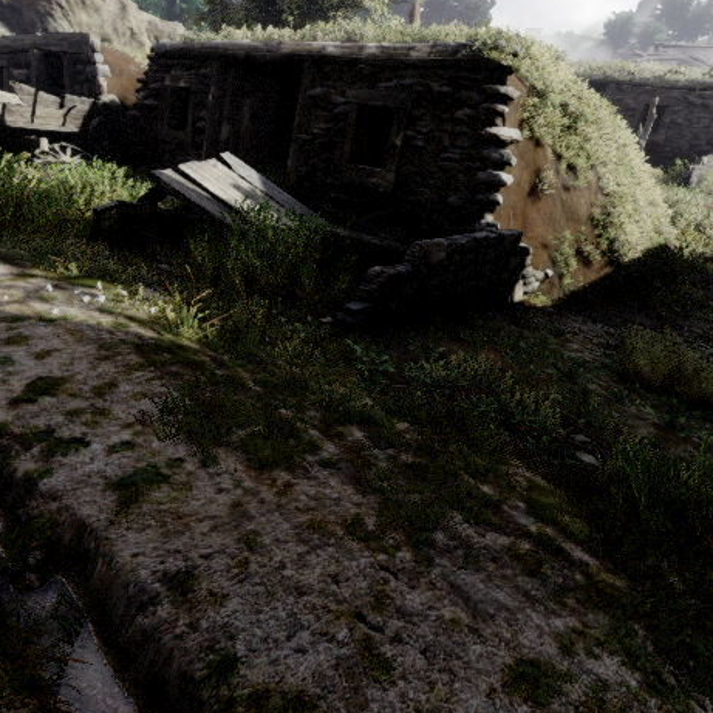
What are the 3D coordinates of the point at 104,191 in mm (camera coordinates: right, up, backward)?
(-3638, 2387, -6924)

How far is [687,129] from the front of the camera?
16.4m

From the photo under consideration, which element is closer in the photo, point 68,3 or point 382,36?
point 382,36

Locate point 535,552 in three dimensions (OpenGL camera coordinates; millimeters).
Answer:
(766, -840, -2186)

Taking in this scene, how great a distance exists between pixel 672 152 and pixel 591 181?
1228cm

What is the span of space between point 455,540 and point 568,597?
0.46m

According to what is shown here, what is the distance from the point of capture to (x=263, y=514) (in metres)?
2.11

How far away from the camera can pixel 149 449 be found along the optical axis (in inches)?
92.8

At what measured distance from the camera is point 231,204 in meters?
6.08

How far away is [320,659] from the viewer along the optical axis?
1618 mm

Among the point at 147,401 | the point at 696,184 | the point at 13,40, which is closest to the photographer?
the point at 147,401

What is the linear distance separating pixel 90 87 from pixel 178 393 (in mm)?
12716

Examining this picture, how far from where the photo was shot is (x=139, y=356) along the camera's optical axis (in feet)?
10.2

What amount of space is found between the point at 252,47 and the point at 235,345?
7540 millimetres

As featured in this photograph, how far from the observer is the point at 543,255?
6983 millimetres

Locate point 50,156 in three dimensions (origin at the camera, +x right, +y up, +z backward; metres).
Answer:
(-6.33, 4.12, -9.86)

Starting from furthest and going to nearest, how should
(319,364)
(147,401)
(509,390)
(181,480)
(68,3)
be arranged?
1. (68,3)
2. (509,390)
3. (319,364)
4. (147,401)
5. (181,480)

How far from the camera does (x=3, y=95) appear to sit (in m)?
10.00

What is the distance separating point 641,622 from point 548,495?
80 centimetres

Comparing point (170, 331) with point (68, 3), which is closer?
point (170, 331)

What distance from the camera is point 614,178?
817 centimetres

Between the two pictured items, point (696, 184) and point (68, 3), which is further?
point (68, 3)

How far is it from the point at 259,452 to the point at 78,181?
594 cm
